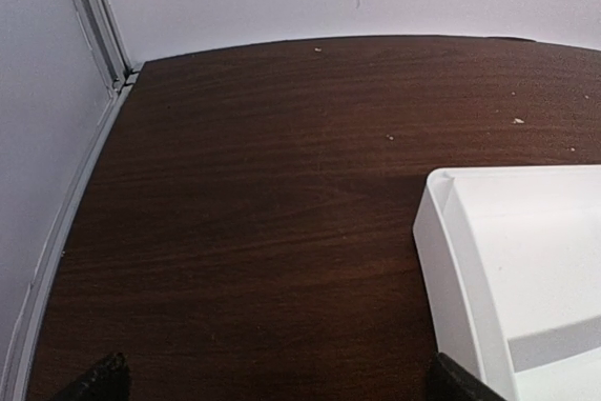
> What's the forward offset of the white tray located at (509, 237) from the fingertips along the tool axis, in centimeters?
8.9
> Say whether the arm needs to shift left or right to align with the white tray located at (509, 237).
right
